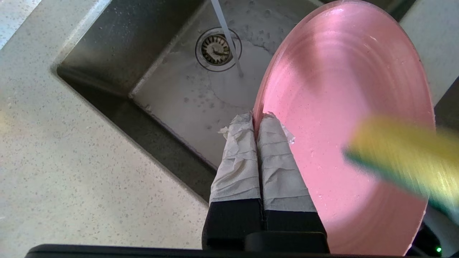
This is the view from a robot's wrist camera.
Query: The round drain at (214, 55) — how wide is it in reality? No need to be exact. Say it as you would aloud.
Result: thirteen centimetres
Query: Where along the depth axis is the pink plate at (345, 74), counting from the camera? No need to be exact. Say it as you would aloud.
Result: twenty centimetres
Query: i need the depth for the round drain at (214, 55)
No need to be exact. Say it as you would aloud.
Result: sixty-three centimetres
